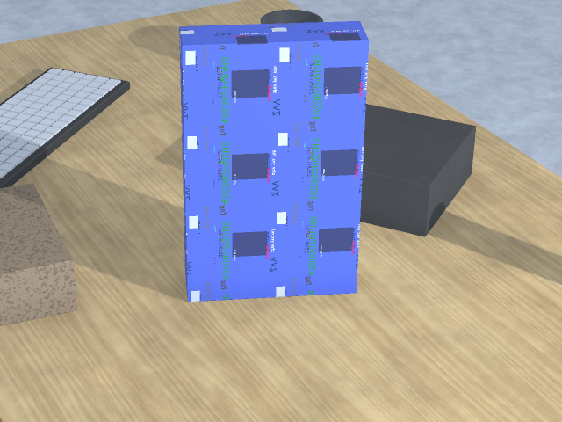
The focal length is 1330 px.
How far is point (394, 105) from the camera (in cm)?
188.8
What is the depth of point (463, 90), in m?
3.835
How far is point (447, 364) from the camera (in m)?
1.348
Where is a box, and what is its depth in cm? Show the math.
Position in the image: (272, 157)
Edge pixels: (273, 24), (280, 296)
Size in the image = sqrt((280 - 273)**2 + (296 - 24)**2) = 272 px
Real size ~ 30.1 cm
Distance from the camera = focal length * real size / size in the image = 1330 * 30.1 / 272 = 147.2 cm
